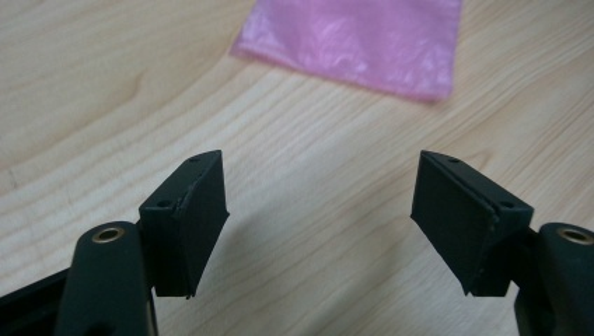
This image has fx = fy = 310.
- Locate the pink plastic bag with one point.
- (364, 38)
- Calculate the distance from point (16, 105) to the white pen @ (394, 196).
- Not in the image.
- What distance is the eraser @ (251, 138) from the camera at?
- Can't see any eraser.
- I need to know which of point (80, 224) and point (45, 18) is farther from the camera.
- Point (45, 18).
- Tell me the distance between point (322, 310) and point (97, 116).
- 5.0 in.
